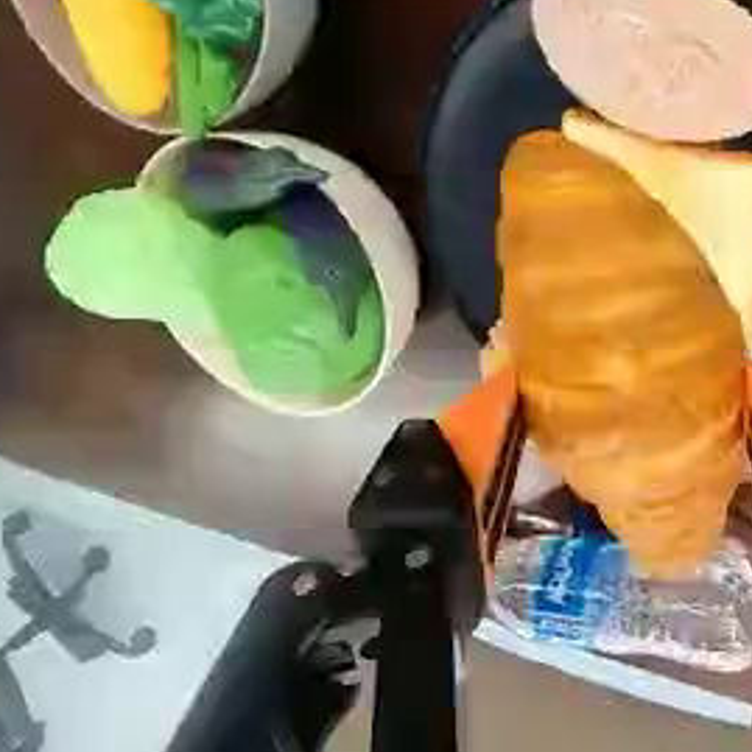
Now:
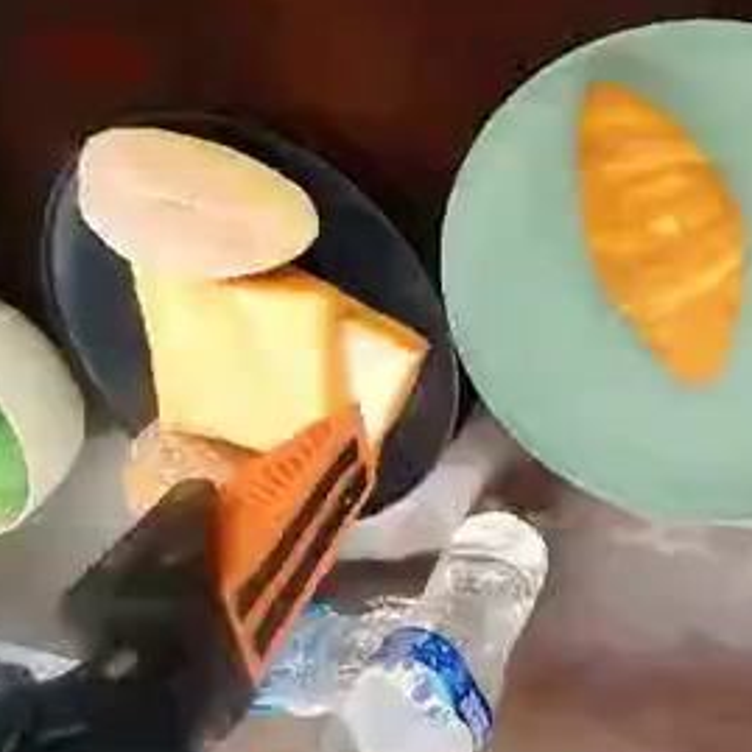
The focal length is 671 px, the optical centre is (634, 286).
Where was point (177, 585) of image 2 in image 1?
on the gripper
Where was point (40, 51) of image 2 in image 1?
out of view
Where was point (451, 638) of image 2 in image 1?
out of view
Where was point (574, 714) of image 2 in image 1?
out of view
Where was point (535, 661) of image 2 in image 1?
out of view
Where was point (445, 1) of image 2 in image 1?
out of view
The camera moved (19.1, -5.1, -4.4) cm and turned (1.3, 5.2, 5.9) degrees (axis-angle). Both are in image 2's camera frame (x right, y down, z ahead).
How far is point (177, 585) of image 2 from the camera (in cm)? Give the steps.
In image 1: it moves with the camera, so can't triangulate
Depth by eye ~ 11.3 cm
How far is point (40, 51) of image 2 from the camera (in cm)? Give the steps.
In image 1: out of view, so can't triangulate
Depth by eye ~ 34.6 cm
